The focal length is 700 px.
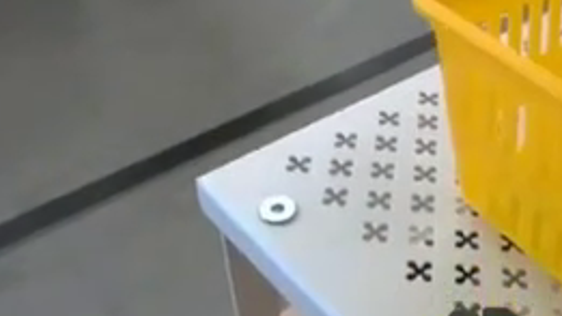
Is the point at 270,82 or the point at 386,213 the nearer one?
the point at 386,213

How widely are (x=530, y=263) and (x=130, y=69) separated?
196.6 cm

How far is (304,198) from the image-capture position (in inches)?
7.39

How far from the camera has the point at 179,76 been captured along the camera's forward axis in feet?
6.630

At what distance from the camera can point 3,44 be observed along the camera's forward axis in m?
2.208

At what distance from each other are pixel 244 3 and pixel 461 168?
2187mm

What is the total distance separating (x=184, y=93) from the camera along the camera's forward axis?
1.956 m

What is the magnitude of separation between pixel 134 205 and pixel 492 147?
1532mm

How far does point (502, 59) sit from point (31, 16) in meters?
2.351

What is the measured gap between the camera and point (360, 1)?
2263 millimetres

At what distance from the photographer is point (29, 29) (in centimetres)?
226.4

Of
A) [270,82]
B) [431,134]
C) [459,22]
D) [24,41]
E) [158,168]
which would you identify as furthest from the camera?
[24,41]

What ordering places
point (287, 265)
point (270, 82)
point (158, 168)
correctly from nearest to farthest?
point (287, 265)
point (158, 168)
point (270, 82)

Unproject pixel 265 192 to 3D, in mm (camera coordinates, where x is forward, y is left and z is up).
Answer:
(192, 3, -9)

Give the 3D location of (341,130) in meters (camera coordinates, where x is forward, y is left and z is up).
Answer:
(0.210, -0.019, 0.008)

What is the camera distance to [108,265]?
1510 millimetres

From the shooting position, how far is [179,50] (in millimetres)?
2118

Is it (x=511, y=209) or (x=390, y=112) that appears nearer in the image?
(x=511, y=209)

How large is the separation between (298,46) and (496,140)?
6.413 ft

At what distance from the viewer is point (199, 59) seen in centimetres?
207.0

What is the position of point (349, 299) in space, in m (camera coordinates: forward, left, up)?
(0.162, -0.016, -0.033)

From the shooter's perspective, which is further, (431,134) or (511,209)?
(431,134)

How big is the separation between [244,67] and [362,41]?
352mm
